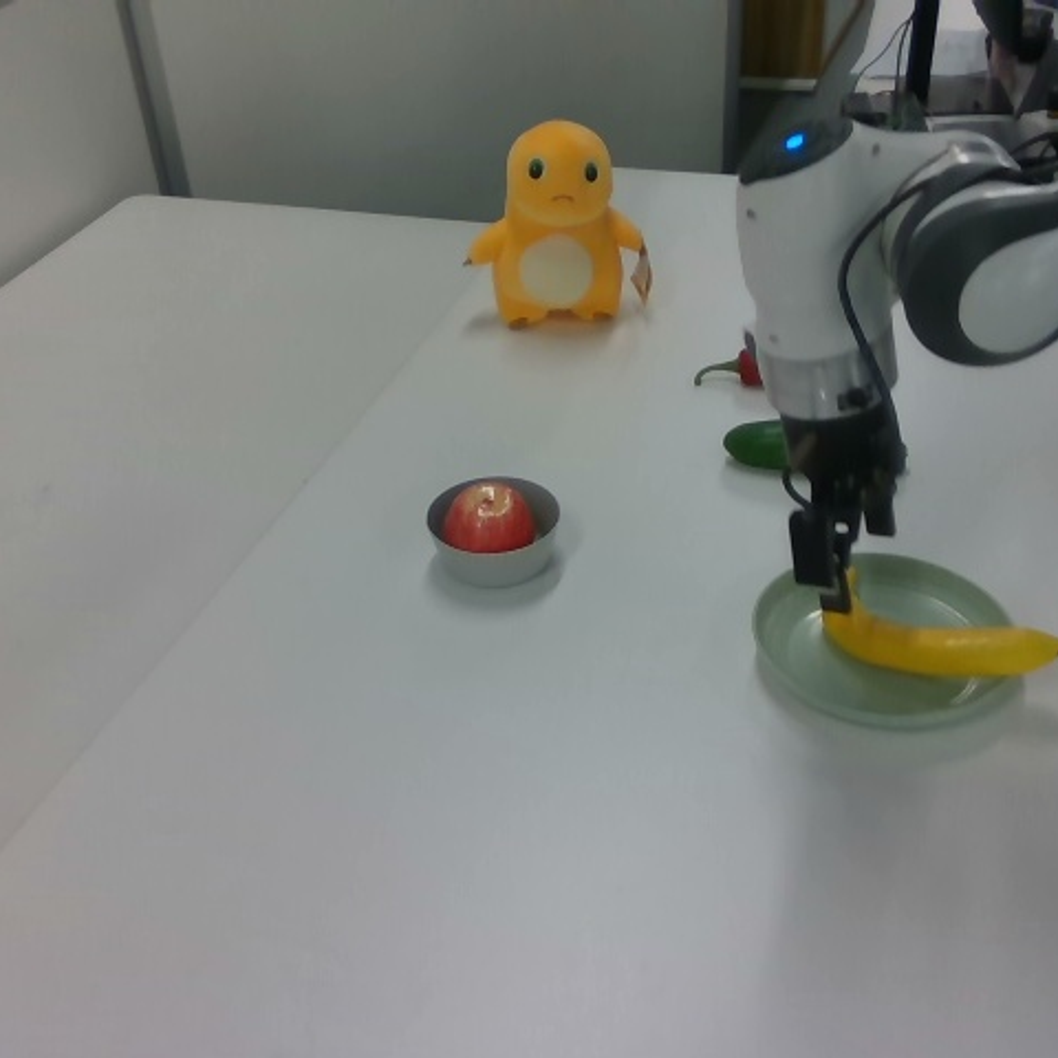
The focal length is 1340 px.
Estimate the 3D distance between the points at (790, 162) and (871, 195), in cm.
5.8
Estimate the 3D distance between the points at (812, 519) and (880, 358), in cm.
11.9
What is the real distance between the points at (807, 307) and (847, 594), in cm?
23.2
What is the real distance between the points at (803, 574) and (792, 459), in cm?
8.1
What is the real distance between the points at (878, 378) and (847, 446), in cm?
5.3
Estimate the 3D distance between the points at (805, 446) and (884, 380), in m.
0.07
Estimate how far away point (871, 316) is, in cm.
85.2
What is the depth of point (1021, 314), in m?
0.74
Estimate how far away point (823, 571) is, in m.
0.93
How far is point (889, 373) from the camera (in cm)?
88.1
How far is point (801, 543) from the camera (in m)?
0.93
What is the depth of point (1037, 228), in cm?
72.7
